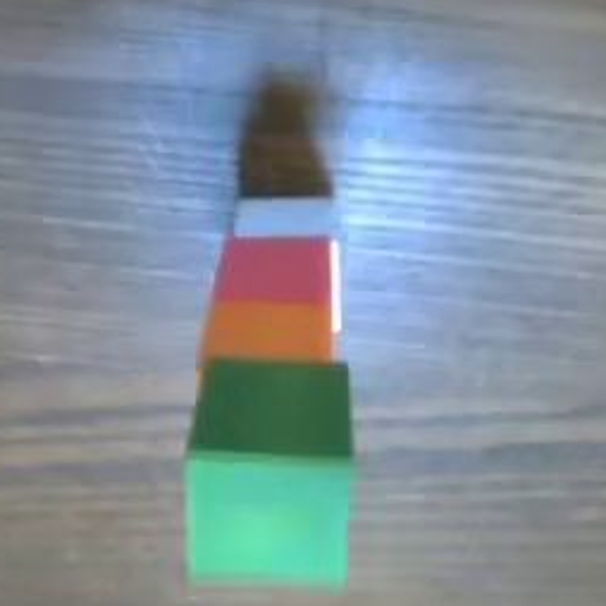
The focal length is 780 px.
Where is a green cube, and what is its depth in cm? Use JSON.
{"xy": [268, 447], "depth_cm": 12.7}
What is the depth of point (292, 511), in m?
0.13
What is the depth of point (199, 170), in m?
0.21
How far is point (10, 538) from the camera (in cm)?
26.9
